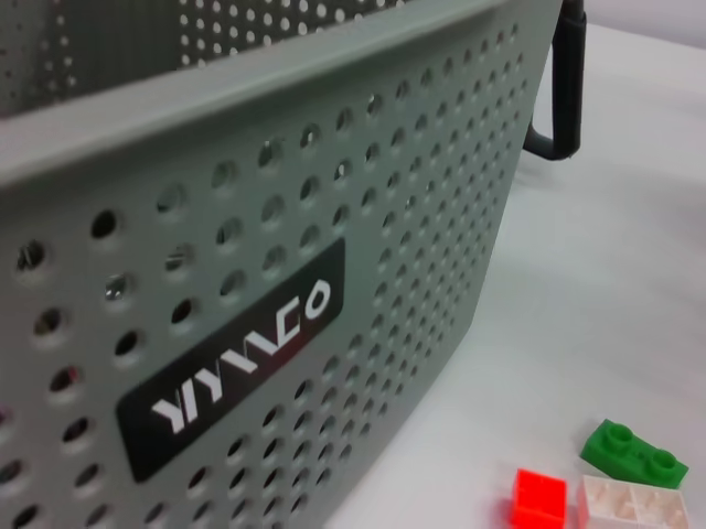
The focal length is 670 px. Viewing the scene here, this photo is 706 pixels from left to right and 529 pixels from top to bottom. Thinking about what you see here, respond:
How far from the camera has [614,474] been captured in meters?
0.236

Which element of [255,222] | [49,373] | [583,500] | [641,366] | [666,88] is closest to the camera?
[49,373]

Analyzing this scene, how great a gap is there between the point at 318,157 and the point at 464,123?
6.8 centimetres

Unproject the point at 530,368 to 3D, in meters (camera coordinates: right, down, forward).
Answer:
(0.076, 0.041, 0.280)

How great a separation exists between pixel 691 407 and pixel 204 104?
25.3cm

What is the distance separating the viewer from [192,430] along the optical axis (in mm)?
121

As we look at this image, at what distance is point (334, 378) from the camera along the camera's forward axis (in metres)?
0.164

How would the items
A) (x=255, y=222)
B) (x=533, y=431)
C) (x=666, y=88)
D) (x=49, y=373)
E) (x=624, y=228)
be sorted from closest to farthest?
(x=49, y=373)
(x=255, y=222)
(x=533, y=431)
(x=624, y=228)
(x=666, y=88)

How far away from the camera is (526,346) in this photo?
29.2 centimetres

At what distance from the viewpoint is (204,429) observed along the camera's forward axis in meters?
0.124

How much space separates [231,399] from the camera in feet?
0.417

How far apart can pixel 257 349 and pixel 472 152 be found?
93 millimetres

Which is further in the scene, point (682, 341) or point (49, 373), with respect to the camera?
point (682, 341)

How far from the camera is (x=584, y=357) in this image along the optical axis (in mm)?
288

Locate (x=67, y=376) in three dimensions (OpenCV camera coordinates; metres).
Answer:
(-0.039, 0.015, 0.094)

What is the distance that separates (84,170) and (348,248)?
7.1cm

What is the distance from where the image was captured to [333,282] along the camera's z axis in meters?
0.143

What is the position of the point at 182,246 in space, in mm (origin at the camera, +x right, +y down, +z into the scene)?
(-24, -3, 100)

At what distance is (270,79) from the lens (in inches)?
3.56

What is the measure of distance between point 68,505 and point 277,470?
6.1 cm

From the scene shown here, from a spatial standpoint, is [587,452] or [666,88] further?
[666,88]

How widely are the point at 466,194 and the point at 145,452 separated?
12.2cm

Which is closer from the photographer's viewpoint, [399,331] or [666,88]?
[399,331]
